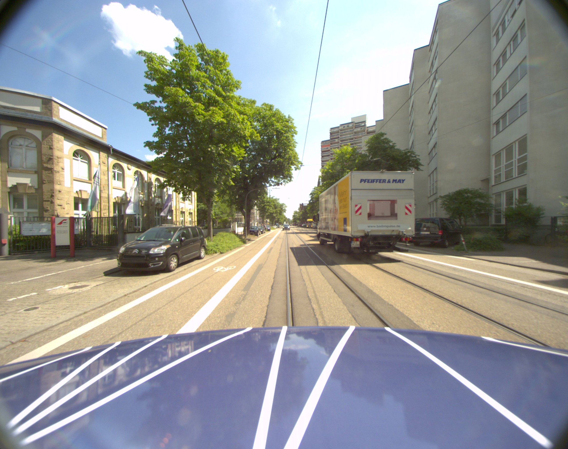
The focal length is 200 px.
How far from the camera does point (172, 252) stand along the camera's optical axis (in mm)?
7098

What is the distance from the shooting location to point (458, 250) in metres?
11.2

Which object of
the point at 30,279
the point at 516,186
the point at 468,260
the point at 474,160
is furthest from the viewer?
the point at 474,160

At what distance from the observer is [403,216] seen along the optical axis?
668cm

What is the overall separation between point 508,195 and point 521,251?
13113 mm

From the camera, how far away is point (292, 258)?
949 centimetres

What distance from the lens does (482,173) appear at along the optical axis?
67.8 ft

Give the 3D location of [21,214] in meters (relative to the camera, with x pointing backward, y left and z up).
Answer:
(-12.28, 16.21, 0.73)

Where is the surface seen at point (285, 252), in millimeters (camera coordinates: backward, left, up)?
(-11811, -38, -1494)

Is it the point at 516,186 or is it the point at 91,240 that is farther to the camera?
the point at 516,186

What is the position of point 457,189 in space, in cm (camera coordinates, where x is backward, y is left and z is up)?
(-2159, -1865, 404)

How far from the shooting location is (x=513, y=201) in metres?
16.0

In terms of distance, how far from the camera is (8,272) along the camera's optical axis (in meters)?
6.76

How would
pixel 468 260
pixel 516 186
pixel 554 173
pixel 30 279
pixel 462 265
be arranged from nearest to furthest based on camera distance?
pixel 30 279 < pixel 462 265 < pixel 468 260 < pixel 554 173 < pixel 516 186

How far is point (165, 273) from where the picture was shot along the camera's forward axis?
268 inches

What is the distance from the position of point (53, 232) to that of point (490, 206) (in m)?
33.3

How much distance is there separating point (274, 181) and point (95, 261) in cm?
2577

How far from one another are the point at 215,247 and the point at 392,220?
31.5 feet

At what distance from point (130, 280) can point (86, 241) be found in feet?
27.2

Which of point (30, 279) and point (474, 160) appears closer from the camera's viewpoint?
point (30, 279)

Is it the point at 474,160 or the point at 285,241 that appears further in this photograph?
the point at 474,160

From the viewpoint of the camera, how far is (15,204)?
12411 mm

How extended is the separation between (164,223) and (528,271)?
2900 centimetres
